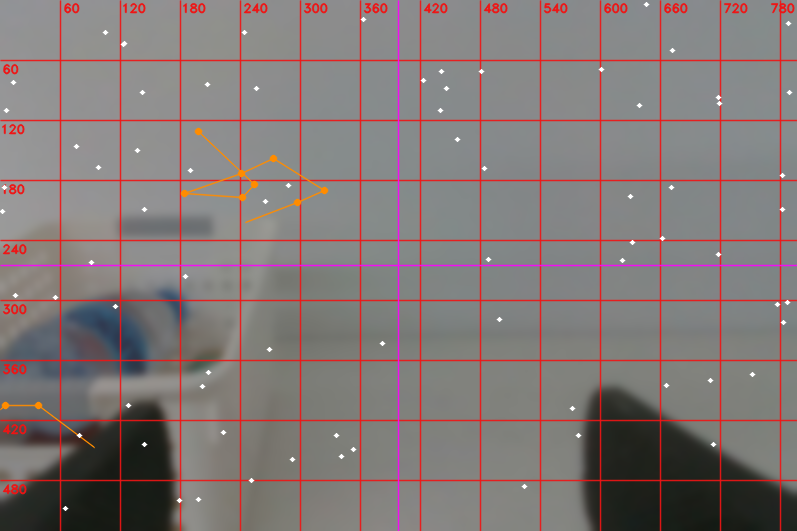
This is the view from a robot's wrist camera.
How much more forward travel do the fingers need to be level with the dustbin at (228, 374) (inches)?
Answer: 6.6 in in the pointing direction.
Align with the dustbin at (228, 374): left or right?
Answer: Left, judging by the image.
